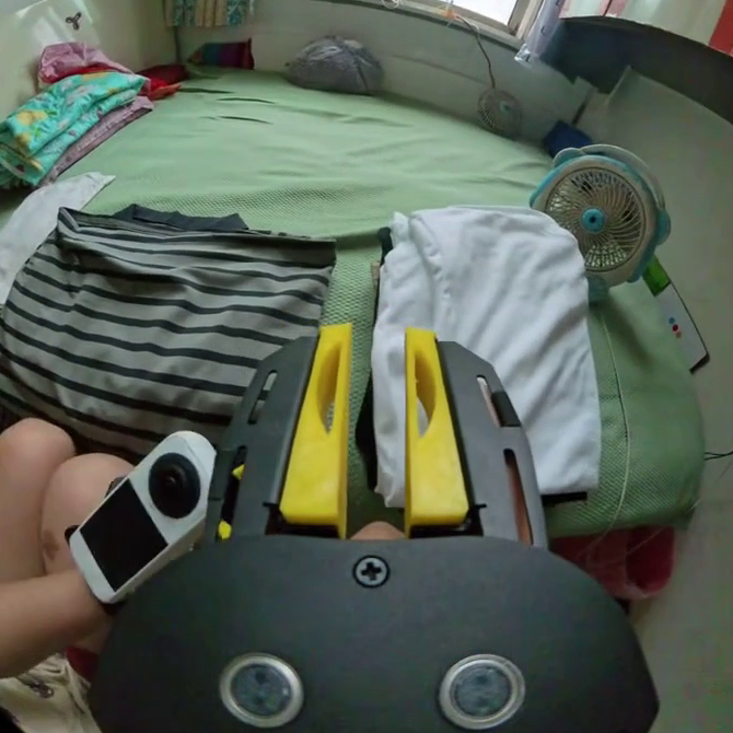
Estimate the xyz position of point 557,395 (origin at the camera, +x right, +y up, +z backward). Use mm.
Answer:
(176, -30, -251)

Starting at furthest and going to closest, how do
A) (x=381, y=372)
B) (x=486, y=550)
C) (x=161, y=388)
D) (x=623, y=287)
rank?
1. (x=623, y=287)
2. (x=161, y=388)
3. (x=381, y=372)
4. (x=486, y=550)

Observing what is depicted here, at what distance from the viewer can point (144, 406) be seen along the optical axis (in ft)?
0.825

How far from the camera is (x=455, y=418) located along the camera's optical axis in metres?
0.081

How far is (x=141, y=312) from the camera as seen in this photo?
0.285 metres

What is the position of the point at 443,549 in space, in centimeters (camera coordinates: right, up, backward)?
(1.4, -3.4, -5.1)

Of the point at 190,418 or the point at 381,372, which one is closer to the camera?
the point at 381,372

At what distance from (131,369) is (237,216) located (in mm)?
271

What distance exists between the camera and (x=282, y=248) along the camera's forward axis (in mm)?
372

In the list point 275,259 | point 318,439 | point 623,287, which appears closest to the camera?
point 318,439

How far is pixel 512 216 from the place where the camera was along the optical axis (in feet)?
1.030

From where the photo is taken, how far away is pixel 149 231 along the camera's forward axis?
363mm

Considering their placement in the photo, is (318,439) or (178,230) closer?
(318,439)

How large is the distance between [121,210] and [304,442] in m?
0.542

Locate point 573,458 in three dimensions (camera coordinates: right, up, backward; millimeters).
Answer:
(184, -86, -231)

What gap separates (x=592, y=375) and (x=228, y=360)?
0.380 m

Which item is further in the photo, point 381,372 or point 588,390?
point 588,390

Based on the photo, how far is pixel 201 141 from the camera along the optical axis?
519 mm

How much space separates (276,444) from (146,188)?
1.970 feet

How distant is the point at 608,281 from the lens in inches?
16.60

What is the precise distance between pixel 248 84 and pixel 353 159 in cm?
73.6

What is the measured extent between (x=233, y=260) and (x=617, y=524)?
0.652 metres

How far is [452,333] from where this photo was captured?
8.51 inches
